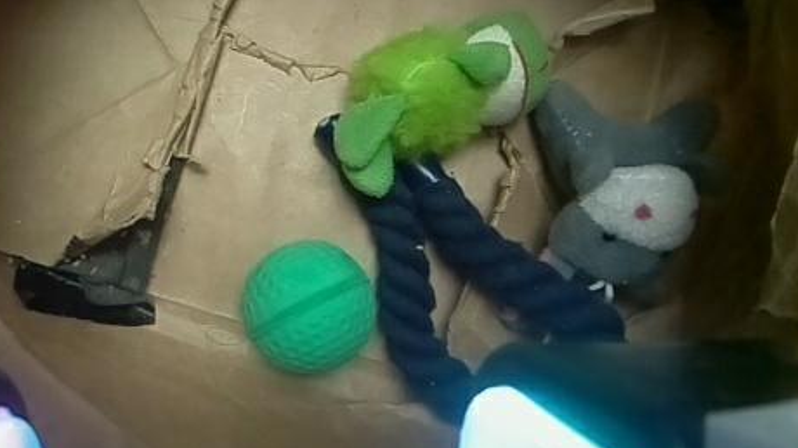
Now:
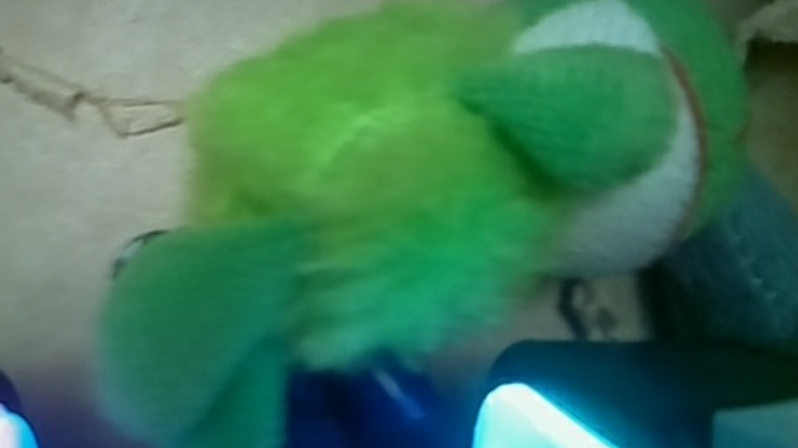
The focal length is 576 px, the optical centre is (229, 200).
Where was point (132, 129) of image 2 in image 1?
[314, 77]
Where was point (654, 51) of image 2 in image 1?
[508, 42]
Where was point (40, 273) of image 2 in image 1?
[277, 138]
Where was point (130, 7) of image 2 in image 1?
[312, 25]
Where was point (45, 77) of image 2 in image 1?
[278, 55]
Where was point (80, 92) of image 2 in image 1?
[293, 62]
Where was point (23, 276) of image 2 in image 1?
[270, 139]
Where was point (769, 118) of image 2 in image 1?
[593, 66]
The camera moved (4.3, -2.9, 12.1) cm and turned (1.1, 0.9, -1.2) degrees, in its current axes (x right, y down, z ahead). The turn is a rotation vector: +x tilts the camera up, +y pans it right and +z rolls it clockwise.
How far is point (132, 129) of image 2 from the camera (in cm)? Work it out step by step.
Match in image 1: (314, 77)
Lens distortion: small
With the camera's turn undone = (314, 77) rotated by (-1.1, -0.9, 1.2) degrees = (307, 90)
Disparity in x = 307 - 132 = 175 px
Pixels from centre = 307 - 229 = 78 px
Depth = (focal length * move right - pixels from centre * move ahead) / disparity = (576 * 4.3 - 78 * 12.1) / 175 = (2476.8 - 943.8) / 175 = 1533 / 175 = 8.8 cm
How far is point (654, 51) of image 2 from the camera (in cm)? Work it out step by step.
Match in image 1: (508, 42)
Lens distortion: too large to triangulate
Depth ≈ 5.1 cm
